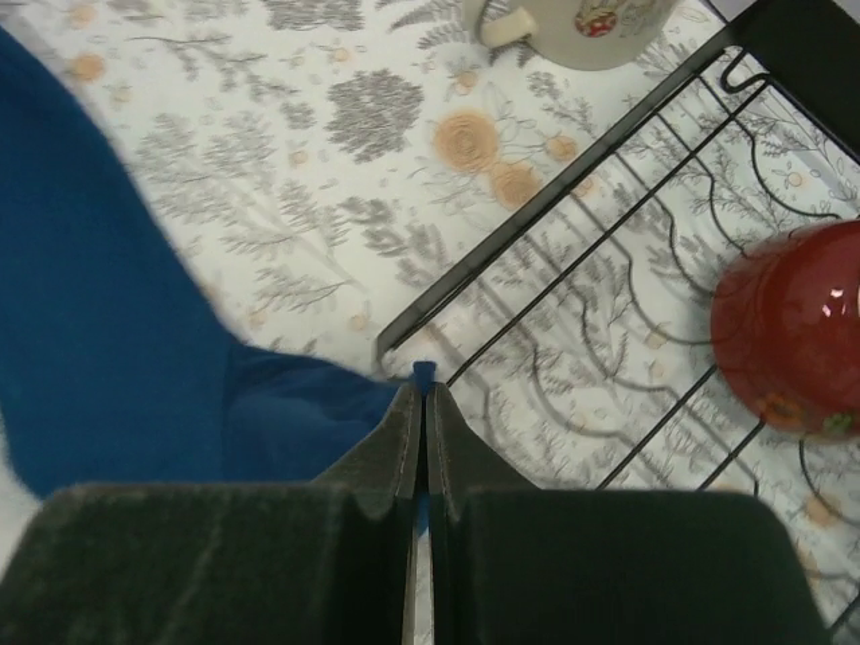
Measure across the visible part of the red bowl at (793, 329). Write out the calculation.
Physical size ≈ 9.5 cm
Edges: (785, 237), (785, 427)
Size in the image = 427 − 237 = 190 px
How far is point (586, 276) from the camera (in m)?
0.307
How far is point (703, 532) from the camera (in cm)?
3.2
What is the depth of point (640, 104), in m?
0.260
